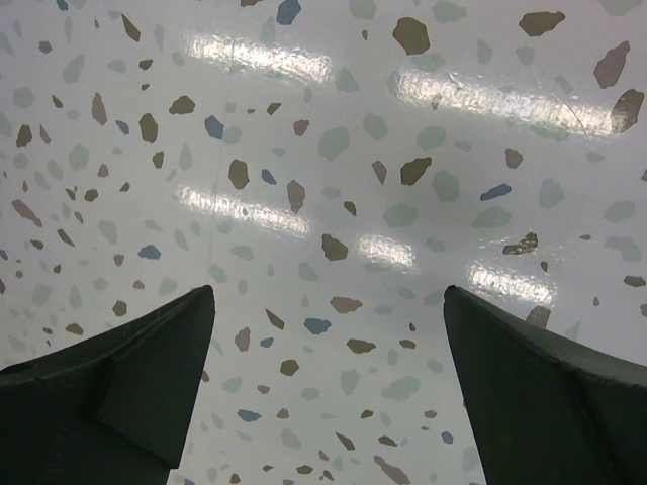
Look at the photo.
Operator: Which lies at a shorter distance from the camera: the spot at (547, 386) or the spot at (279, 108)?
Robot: the spot at (547, 386)
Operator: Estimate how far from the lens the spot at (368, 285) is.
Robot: 253 mm
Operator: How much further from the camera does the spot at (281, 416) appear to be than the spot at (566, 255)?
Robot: 82 mm
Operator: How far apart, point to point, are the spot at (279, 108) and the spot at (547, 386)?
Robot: 207 mm
